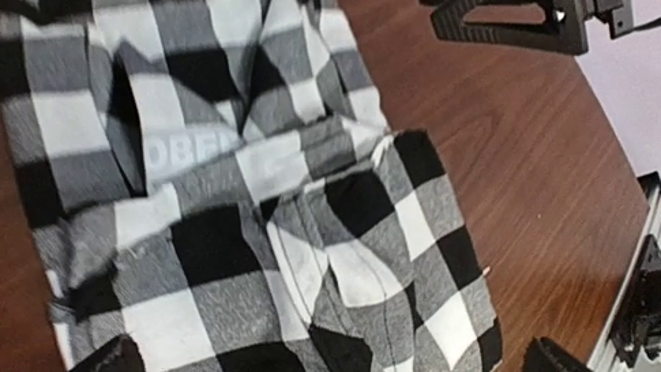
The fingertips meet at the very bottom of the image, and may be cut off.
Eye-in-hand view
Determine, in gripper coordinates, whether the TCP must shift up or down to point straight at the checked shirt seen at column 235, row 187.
Down.
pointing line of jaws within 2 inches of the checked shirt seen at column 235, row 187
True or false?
False.
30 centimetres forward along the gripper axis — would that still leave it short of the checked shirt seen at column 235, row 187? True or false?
False.
